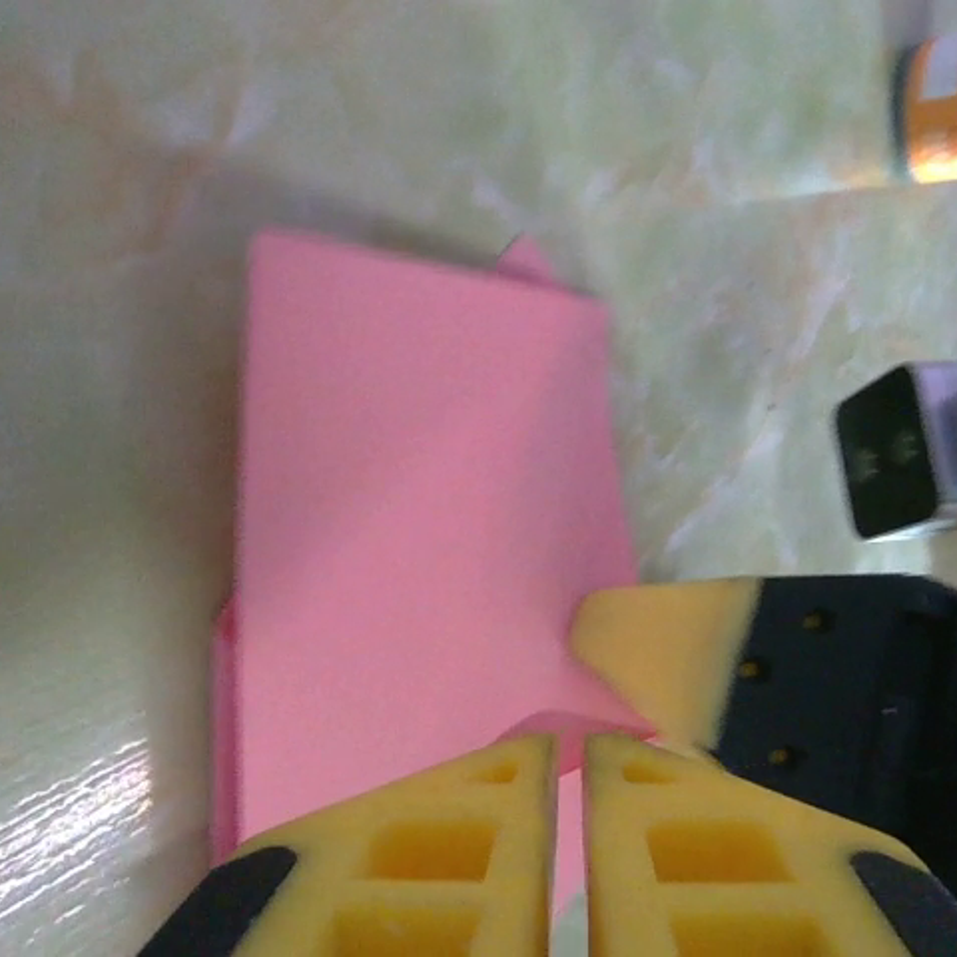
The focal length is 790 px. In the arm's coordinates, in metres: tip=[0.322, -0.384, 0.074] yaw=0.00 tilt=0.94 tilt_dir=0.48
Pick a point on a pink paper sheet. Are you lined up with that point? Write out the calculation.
Pink paper sheet: pixel (433, 517)
Where the gripper would land if lowered vertically: (308, 623)
Offset right in the picture ≈ 0.027 m
Offset up in the picture ≈ 0.014 m
Picture right, in the arm's axes = (cos(yaw), sin(yaw)) = (cos(0.00), sin(0.00)) = (1.000, 0.000)
Picture up, in the arm's axes = (-sin(yaw), cos(yaw)) = (0.000, 1.000)
Move = offset right × picture right + offset up × picture up = 0.027 × (1.000, 0.000) + 0.014 × (0.000, 1.000) = (0.027, 0.014) m
Goal = tip + move = (0.322, -0.384) + (0.027, 0.014) = (0.349, -0.370) m
Length of the move = √(0.027² + 0.014²) = 0.030 m
Lined up (within 0.02 m)? 0.030 ≥ 0.02, so no
